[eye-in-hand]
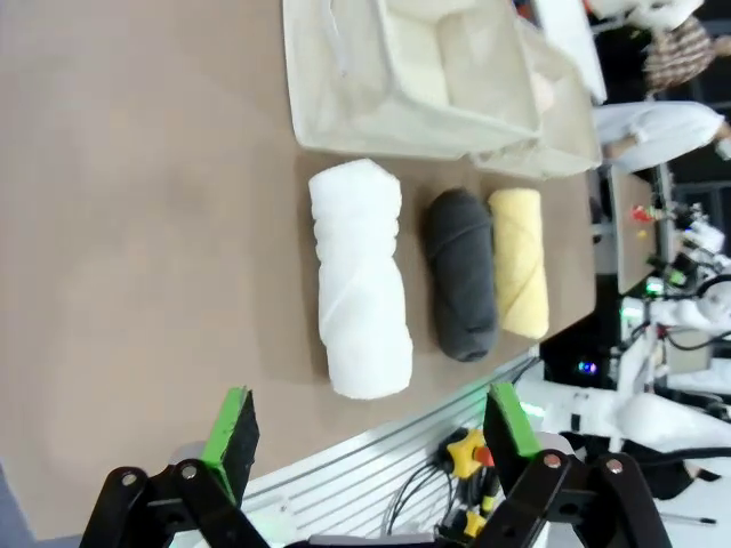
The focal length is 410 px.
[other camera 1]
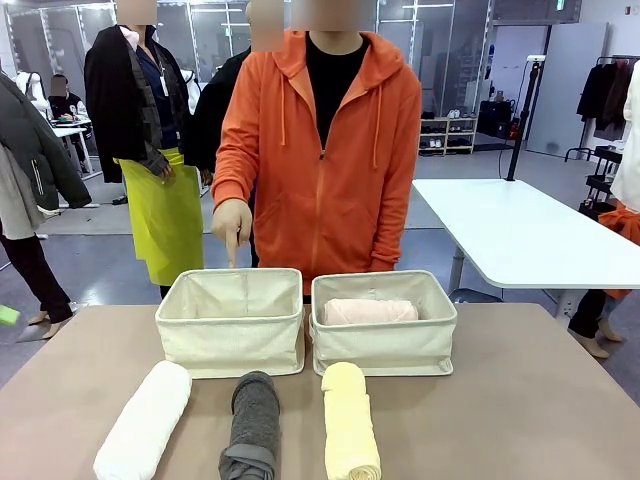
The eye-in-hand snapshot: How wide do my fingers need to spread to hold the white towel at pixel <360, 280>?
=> 0.08 m
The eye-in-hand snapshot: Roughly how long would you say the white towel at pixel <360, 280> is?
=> 0.21 m
